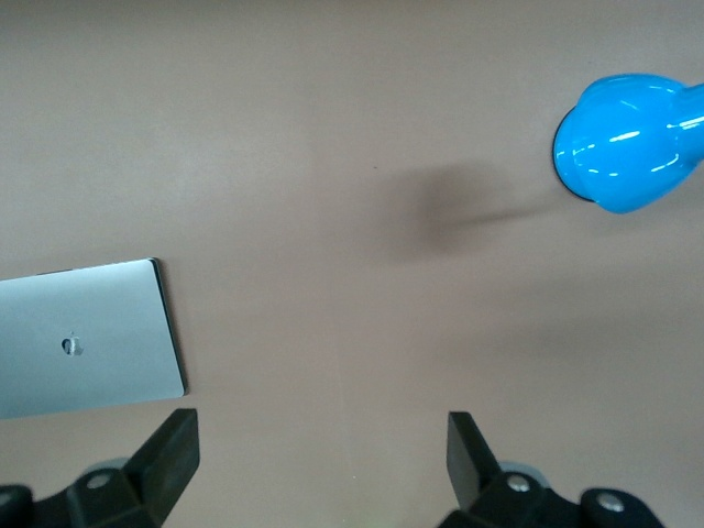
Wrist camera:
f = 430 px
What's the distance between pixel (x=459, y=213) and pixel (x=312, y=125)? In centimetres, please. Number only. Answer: 23.2
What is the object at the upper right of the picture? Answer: A shiny, rounded blue object
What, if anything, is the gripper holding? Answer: Nothing
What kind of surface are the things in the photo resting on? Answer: They are on a plain, smooth beige-grey surface.
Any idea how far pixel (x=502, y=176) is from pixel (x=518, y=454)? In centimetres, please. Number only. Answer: 41.2
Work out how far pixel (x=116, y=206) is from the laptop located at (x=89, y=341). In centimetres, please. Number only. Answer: 20.4
